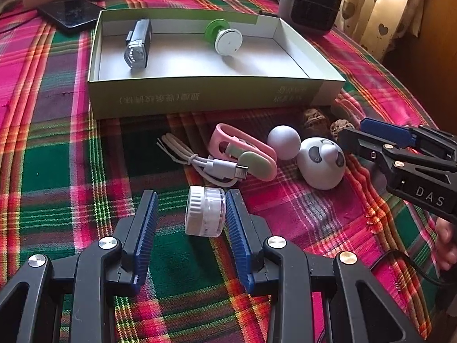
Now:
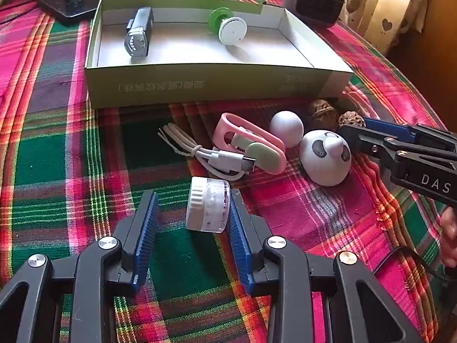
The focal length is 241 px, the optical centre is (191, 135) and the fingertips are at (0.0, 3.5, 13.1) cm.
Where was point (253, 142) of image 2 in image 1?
[246, 151]
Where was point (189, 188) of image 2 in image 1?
[187, 194]
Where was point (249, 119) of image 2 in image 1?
[242, 129]
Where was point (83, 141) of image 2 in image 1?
[86, 150]
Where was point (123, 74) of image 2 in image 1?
[123, 88]
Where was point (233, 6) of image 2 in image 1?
[230, 17]
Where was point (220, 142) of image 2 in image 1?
[215, 151]
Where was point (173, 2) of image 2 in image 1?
[171, 13]
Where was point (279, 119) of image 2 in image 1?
[276, 132]
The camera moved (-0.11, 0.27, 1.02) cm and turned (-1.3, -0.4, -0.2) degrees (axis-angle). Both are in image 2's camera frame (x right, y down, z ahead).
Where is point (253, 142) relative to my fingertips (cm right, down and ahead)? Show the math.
Match in image 1: (246, 151)
Lens distortion: small
With the camera's turn undone = (246, 151) rotated by (1.3, 0.4, 0.2) degrees = (248, 146)
Parallax in x = 248 - 253 = -5 px, too small to triangulate
Depth by eye ≈ 13.8 cm
Right of the camera = (x - centre x) · depth / focal length = (253 - 191) · 13.8 / 241 = 3.6 cm
Down from the camera = (y - centre y) · depth / focal length = (142 - 135) · 13.8 / 241 = 0.4 cm
From the fingertips = (right, down, depth) - fingertips = (3.6, 0.4, 13.8) - (0.0, 3.5, 13.1) = (3.6, -3.1, 0.7) cm
Between the fingers? no
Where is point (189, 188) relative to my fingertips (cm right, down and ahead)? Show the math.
Match in image 1: (187, 194)
Lens distortion: small
With the camera's turn undone = (187, 194) rotated by (1.3, 0.4, 0.2) degrees = (189, 188)
Parallax in x = 189 - 189 = 0 px, too small to triangulate
Depth by eye ≈ 13.8 cm
Right of the camera = (x - centre x) · depth / focal length = (189 - 191) · 13.8 / 241 = -0.1 cm
Down from the camera = (y - centre y) · depth / focal length = (188 - 135) · 13.8 / 241 = 3.0 cm
From the fingertips = (right, down, depth) - fingertips = (-0.1, 3.0, 13.8) - (0.0, 3.5, 13.1) = (-0.1, -0.5, 0.7) cm
Between the fingers? maybe
